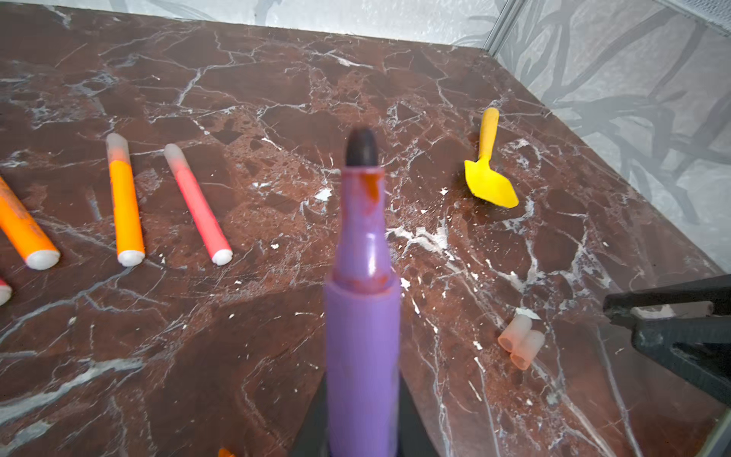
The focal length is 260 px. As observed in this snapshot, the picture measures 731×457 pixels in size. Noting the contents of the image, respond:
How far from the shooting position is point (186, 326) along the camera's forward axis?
0.612ft

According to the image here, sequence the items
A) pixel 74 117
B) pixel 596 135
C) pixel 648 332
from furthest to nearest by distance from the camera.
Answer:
pixel 596 135 > pixel 74 117 > pixel 648 332

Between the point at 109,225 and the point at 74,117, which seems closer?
the point at 109,225

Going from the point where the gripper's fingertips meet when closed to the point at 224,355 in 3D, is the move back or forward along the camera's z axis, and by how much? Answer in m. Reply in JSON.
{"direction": "forward", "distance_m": 0.089}

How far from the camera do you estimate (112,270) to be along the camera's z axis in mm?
195

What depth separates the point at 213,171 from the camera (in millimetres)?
264

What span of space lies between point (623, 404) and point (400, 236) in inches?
9.81

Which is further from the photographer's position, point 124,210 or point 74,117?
point 74,117

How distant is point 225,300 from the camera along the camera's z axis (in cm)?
20.2

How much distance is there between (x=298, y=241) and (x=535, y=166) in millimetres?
403

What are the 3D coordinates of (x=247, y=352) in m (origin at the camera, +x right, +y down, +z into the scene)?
(-0.085, 0.086, 0.187)

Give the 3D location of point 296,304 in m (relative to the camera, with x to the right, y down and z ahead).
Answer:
(-0.057, 0.060, 0.214)

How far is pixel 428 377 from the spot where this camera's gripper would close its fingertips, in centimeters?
14.0

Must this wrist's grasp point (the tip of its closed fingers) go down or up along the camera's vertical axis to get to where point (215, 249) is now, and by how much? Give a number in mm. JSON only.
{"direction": "up", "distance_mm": 34}

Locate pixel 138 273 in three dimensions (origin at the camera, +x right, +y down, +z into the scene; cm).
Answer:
(-17.4, 3.3, 19.8)

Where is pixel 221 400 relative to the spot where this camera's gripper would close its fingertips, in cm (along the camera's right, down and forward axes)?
(-9.4, 5.6, 7.5)

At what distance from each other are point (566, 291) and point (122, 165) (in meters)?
0.468

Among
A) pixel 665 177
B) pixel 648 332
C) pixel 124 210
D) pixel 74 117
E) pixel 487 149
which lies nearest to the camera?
pixel 648 332

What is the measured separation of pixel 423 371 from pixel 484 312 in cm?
8.9

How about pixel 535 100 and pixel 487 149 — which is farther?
pixel 535 100

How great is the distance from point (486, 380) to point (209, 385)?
0.213 m

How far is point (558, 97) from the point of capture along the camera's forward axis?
2.001ft

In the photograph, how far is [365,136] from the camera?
0.146ft

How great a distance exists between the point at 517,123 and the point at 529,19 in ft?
1.145

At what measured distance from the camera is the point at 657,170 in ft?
1.607

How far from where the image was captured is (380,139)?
0.359 metres

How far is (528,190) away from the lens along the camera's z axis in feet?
1.251
